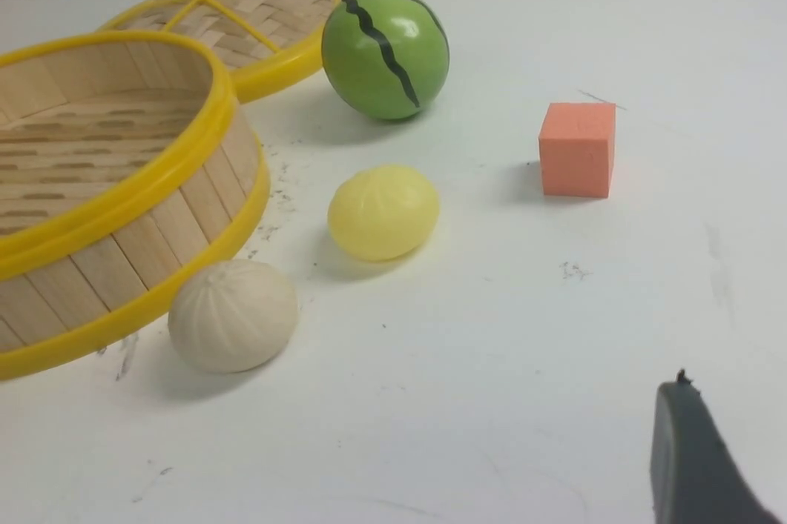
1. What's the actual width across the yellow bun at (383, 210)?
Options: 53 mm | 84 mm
53 mm
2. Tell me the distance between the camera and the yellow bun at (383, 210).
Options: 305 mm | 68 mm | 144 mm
305 mm
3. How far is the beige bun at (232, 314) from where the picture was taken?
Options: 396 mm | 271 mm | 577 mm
271 mm
